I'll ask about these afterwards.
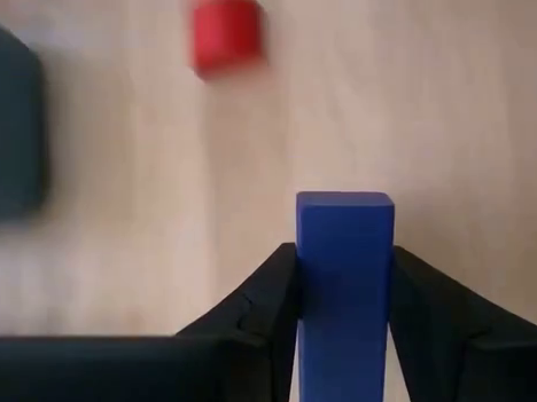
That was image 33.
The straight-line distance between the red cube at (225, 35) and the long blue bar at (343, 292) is 0.13 meters.
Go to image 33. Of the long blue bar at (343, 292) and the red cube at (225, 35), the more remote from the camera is the red cube.
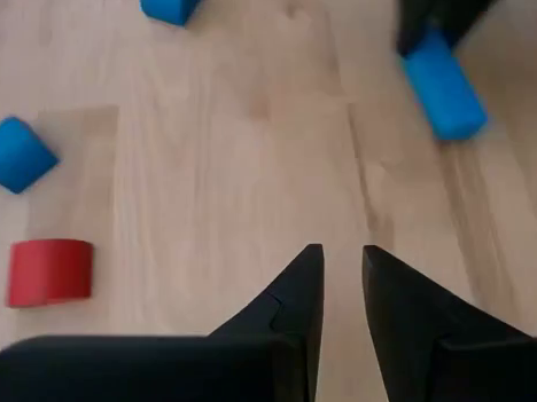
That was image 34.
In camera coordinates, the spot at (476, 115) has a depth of 0.19 meters.
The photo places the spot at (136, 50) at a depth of 0.25 meters.
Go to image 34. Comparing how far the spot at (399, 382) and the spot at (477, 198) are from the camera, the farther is the spot at (477, 198).
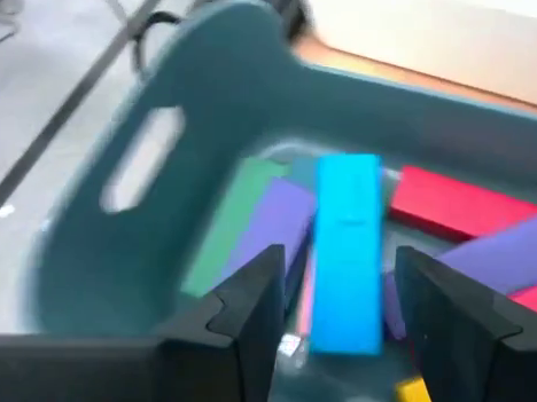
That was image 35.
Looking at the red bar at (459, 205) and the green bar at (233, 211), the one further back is the green bar.
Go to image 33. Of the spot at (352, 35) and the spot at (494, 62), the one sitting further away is the spot at (352, 35).
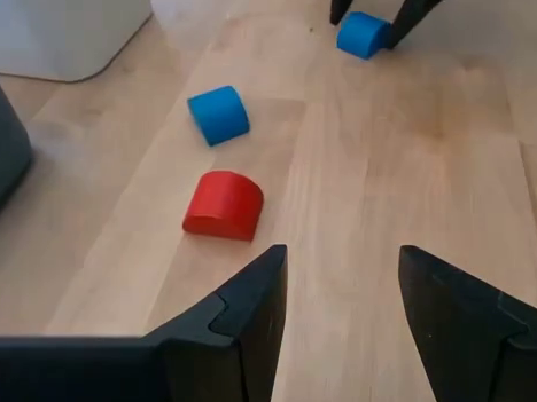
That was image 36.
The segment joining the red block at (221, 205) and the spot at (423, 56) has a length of 0.21 meters.
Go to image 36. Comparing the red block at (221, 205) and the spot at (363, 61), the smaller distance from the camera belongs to the red block at (221, 205).
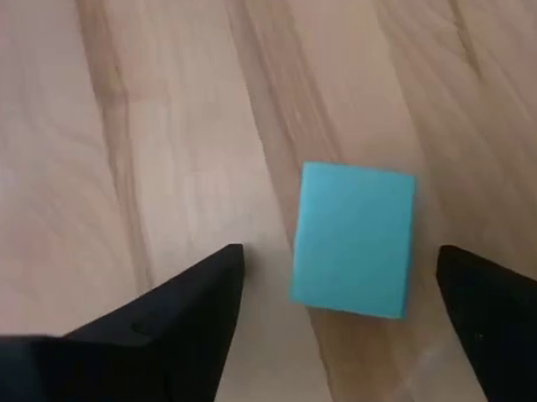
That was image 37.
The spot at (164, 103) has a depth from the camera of 0.12 meters.
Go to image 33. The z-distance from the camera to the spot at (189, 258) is 0.19 meters.
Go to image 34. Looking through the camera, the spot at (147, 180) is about 0.22 meters away.
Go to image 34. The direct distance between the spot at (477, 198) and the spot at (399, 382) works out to 0.16 meters.
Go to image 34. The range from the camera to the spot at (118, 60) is 0.25 meters.
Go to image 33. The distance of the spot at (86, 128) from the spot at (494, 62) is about 0.21 meters.
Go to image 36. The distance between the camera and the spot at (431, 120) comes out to 0.24 meters.
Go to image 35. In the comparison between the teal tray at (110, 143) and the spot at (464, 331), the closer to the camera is the spot at (464, 331).
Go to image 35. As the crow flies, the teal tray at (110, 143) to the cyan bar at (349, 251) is 0.09 meters.
